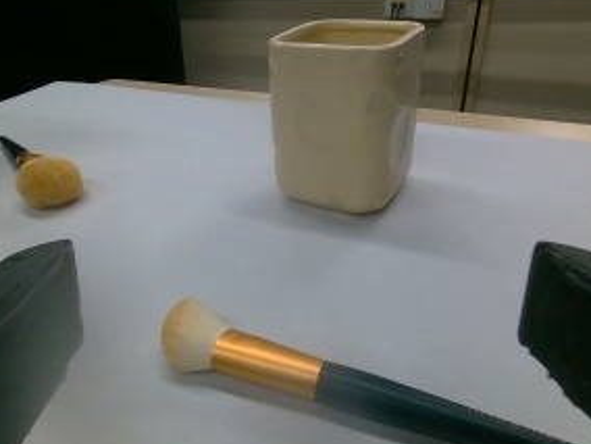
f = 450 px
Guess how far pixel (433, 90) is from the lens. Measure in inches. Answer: Approx. 58.8 in.
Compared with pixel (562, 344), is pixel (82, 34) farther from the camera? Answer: Yes.
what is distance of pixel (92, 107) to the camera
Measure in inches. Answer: Approx. 21.1 in.
